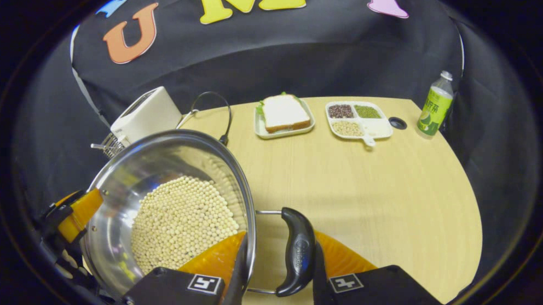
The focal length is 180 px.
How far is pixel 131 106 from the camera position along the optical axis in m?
0.450

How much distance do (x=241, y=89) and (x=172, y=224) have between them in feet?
1.894

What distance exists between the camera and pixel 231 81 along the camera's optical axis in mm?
597

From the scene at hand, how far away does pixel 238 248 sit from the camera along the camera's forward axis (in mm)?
105

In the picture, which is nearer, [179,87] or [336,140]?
[336,140]

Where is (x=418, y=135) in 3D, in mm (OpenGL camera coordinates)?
(385, 60, -345)

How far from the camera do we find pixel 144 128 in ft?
1.294

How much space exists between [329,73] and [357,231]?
58.1 centimetres

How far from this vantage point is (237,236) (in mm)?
126

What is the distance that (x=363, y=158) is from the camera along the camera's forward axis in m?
0.337

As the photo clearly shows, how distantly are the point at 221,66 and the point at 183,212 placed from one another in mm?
560

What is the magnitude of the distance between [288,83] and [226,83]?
9.08 inches

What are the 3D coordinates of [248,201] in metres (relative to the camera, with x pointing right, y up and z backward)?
(-0.018, -0.042, -0.127)

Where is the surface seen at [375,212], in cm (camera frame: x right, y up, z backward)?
(17.9, -11.4, -24.9)

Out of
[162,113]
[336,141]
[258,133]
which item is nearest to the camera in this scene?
[336,141]

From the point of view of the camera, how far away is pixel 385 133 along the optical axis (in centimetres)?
35.5

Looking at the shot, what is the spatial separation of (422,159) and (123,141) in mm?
769

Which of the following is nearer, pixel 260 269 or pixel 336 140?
pixel 260 269

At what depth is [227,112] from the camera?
55.0 cm

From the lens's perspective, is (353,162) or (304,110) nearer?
(353,162)

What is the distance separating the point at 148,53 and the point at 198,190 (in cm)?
66.0

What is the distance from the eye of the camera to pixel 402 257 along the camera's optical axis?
176 millimetres

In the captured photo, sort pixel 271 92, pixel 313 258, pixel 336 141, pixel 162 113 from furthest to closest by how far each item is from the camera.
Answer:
pixel 271 92 → pixel 162 113 → pixel 336 141 → pixel 313 258
